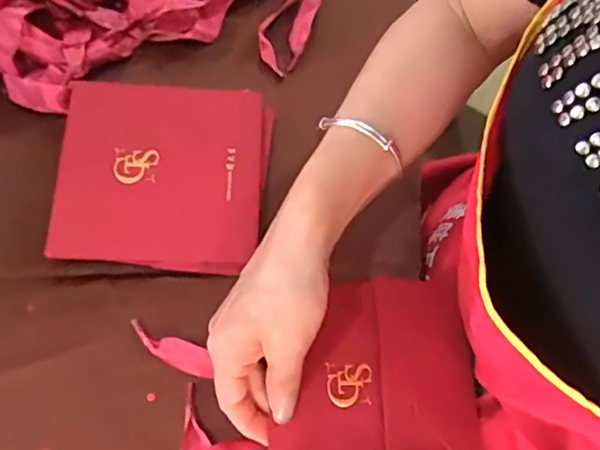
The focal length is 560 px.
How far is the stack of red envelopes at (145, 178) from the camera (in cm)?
40.4
